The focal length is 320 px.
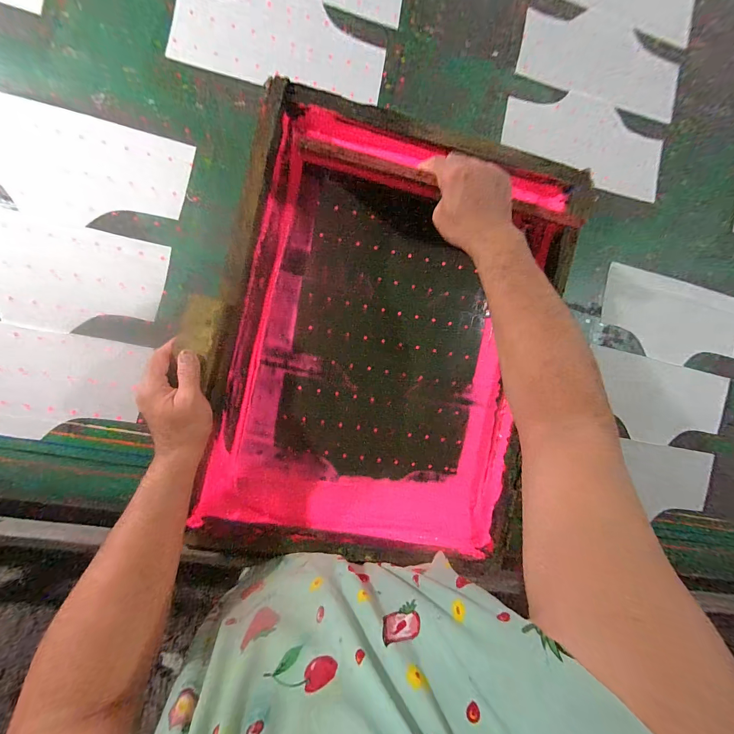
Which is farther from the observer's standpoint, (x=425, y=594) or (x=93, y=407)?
(x=93, y=407)

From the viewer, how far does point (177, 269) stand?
18.38 inches

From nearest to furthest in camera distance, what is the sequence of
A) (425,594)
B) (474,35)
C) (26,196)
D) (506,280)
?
(425,594) < (506,280) < (26,196) < (474,35)

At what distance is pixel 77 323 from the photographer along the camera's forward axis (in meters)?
0.455

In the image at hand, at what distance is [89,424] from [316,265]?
406mm

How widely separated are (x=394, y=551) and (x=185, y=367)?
40.7cm

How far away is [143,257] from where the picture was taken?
1.520 feet

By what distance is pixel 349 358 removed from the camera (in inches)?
20.01

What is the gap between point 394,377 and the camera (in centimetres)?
52.3

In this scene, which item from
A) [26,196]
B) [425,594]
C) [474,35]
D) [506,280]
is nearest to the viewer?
[425,594]

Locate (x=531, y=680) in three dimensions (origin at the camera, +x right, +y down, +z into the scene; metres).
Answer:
(0.101, 0.193, 0.195)

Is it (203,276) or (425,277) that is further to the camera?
(425,277)

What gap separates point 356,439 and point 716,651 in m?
0.399

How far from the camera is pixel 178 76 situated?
1.526ft

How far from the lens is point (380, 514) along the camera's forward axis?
514 millimetres

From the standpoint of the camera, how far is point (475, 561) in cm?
49.9

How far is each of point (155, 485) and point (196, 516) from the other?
0.430ft

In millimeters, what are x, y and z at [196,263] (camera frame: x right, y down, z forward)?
(-252, -154, 469)

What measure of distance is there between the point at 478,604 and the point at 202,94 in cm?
72.0

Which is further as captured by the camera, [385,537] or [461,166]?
[385,537]

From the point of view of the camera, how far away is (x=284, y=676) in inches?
10.76

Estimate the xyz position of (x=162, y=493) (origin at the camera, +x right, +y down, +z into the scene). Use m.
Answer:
(-0.231, 0.143, 0.358)

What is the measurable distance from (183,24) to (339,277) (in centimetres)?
42.9
